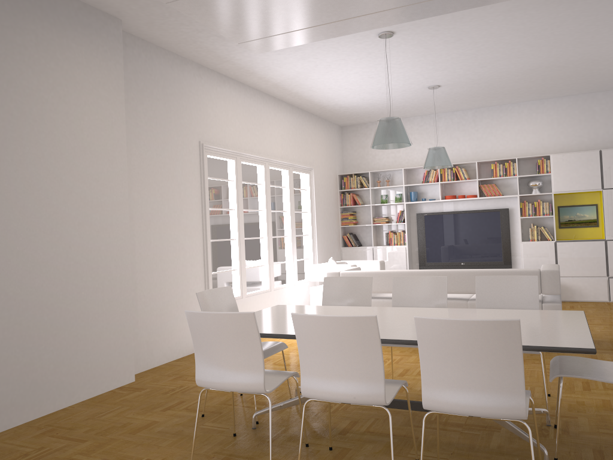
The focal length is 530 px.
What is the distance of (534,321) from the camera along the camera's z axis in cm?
336

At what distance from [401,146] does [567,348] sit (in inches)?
145

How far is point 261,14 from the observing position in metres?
4.78

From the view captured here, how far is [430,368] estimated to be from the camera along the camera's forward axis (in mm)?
2570

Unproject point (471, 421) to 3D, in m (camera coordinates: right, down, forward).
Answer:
(1.13, 1.39, 3.64)

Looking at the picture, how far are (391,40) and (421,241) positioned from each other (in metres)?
4.88

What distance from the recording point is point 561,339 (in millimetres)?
2820

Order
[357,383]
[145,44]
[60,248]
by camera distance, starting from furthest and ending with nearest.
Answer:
[145,44]
[60,248]
[357,383]

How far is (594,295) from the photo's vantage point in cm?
868

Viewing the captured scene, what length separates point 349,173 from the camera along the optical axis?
34.5 feet

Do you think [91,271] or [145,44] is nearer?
[91,271]

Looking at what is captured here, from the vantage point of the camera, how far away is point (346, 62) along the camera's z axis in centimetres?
681

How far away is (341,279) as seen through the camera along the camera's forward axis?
16.1 feet

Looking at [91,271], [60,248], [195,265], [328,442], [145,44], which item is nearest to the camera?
[328,442]

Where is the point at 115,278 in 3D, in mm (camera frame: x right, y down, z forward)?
(-1773, 557, 4935)

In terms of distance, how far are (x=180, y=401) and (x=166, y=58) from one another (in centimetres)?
375

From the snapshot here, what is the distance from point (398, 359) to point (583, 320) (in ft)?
7.99

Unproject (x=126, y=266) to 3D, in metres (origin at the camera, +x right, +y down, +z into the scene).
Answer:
(-1.72, 0.45, 5.06)

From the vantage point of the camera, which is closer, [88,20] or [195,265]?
[88,20]

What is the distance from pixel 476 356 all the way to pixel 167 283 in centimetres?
413

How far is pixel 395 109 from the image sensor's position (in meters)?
9.61

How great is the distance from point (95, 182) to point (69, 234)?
1.80ft
